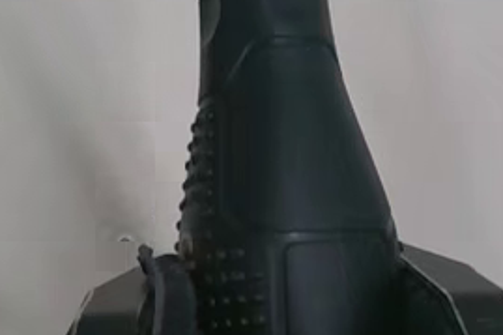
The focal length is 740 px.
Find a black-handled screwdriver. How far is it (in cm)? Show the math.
Pixel: (287, 247)
Endpoints: (188, 162), (370, 160)
Apparent size = √((370 − 188)² + (162 − 160)²) = 182 px
Actual size ≈ 2.1 cm
Depth = focal length × actual size / apparent size = 740 × 2.1 / 182 = 8.5 cm
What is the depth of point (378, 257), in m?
0.08
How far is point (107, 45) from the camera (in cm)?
17.1
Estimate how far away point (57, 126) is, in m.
0.16
